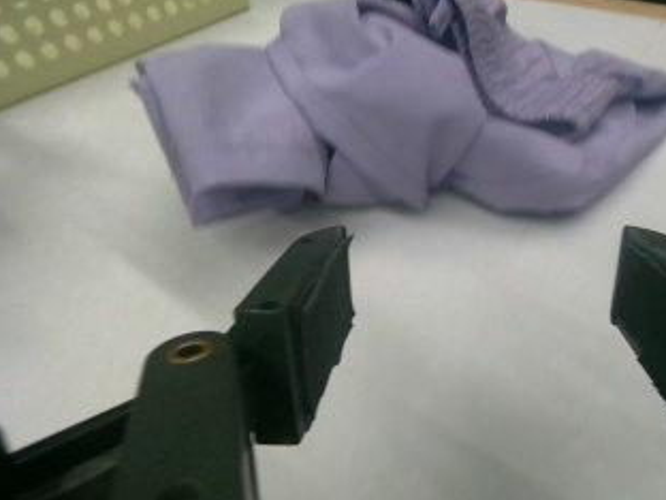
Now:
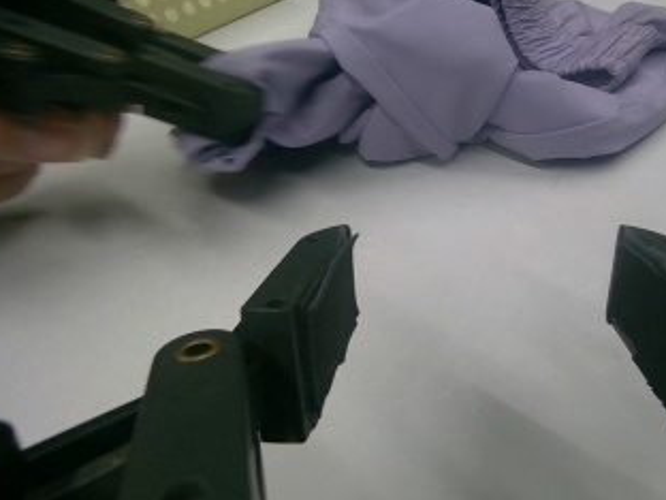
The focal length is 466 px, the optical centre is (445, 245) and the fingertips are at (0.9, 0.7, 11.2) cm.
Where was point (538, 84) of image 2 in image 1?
[505, 135]
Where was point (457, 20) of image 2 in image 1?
[423, 63]
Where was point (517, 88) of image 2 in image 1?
[486, 140]
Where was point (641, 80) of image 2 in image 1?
[603, 131]
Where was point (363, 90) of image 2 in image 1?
[327, 136]
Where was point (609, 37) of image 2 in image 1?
[573, 86]
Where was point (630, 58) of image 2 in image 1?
[593, 111]
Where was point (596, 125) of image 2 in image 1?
[559, 178]
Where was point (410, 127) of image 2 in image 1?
[374, 174]
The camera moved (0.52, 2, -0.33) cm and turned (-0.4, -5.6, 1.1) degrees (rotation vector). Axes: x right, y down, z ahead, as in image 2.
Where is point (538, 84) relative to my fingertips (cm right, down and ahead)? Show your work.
In image 1: (505, 135)
Lens distortion: small
Corrected for the turn = (505, 135) rotated by (0.4, 5.6, -1.1) degrees = (550, 128)
Shift in y = 128 - 84 = 44 px
Pixels from centre = 128 - 245 = -117 px
Depth = (focal length · move down - pixels from centre · move ahead) / shift = (466 · 2 - (-117) · (-0.33)) / 44 = (932 - 38.61) / 44 = 893.39 / 44 = 20.3 cm
Right of the camera = (x - centre x) · depth / focal length = (538 - 445) · 20.3 / 466 = 4.1 cm
Down from the camera = (y - centre y) · depth / focal length = (84 - 245) · 20.3 / 466 = -7.0 cm
Offset = (right, down, depth) - fingertips = (4.1, -7.0, 20.3) - (0.9, 0.7, 11.2) = (3.2, -7.7, 9.1) cm
Is that point where the fingertips would close? no
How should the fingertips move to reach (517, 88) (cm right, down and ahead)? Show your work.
In image 1: (486, 140)
Lens distortion: small
Corrected for the turn = (486, 140) rotated by (0.4, 5.6, -1.1) degrees = (530, 134)
Shift in y = 134 - 88 = 46 px
Pixels from centre = 134 - 245 = -111 px
Depth = (focal length · move down - pixels from centre · move ahead) / shift = (466 · 2 - (-111) · (-0.33)) / 46 = (932 - 36.63) / 46 = 895.37 / 46 = 19.5 cm
Right of the camera = (x - centre x) · depth / focal length = (517 - 445) · 19.5 / 466 = 3.0 cm
Down from the camera = (y - centre y) · depth / focal length = (88 - 245) · 19.5 / 466 = -6.6 cm
Offset = (right, down, depth) - fingertips = (3.0, -6.6, 19.5) - (0.9, 0.7, 11.2) = (2.1, -7.3, 8.3) cm
Is that point where the fingertips would close? no
